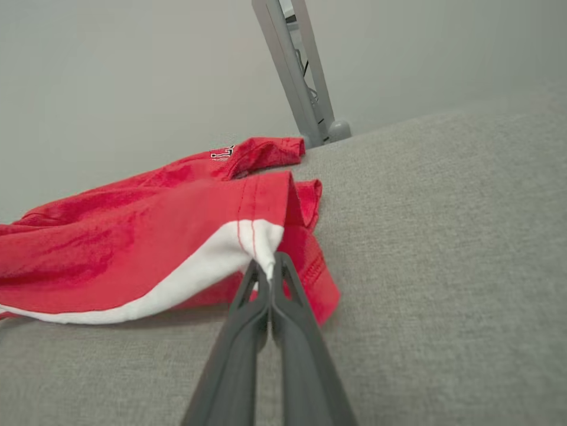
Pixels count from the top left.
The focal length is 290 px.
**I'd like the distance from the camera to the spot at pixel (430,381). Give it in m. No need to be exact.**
0.10 meters

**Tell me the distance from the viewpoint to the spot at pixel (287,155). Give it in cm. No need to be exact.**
27 centimeters

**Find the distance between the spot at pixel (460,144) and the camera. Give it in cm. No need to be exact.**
20 centimeters

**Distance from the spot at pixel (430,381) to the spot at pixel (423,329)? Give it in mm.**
20 millimeters

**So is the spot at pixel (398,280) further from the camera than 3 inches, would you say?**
yes

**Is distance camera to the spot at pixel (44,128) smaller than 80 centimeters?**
yes

